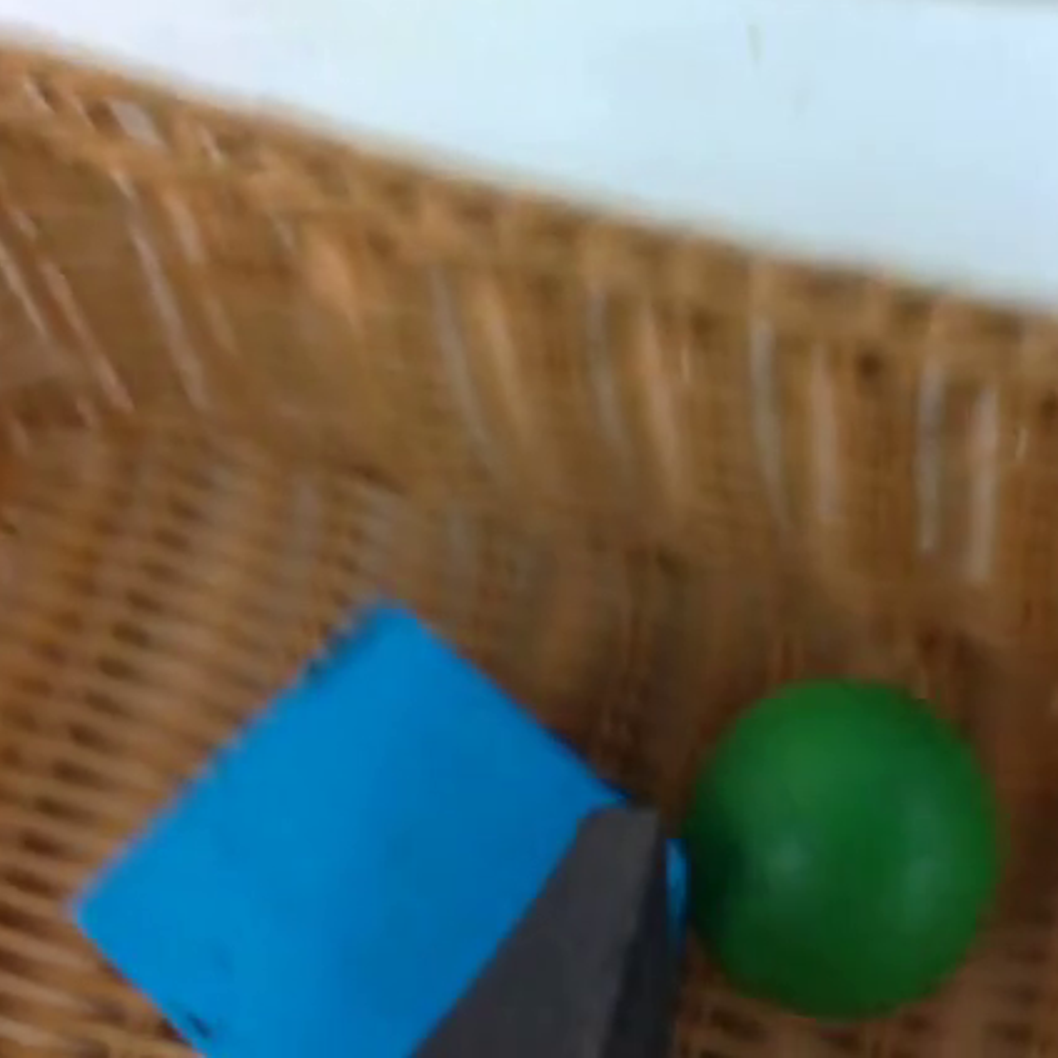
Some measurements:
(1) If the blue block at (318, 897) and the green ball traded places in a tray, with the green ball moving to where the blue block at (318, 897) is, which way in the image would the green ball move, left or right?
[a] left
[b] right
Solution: [a]
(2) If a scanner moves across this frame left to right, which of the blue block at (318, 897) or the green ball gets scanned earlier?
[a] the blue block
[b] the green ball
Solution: [a]
